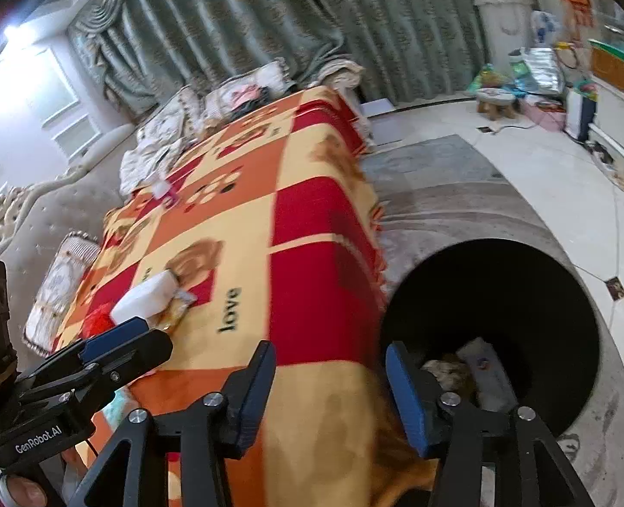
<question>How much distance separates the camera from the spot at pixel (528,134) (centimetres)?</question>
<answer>~103 cm</answer>
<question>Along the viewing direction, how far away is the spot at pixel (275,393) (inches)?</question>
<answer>~8 in</answer>
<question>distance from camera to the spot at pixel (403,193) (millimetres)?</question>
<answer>~1051 mm</answer>
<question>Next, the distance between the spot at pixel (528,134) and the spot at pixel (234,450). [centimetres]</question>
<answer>~176 cm</answer>
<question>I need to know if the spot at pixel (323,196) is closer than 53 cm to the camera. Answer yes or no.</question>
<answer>Yes</answer>
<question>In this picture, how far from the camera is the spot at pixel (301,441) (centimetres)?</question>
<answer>~16 cm</answer>
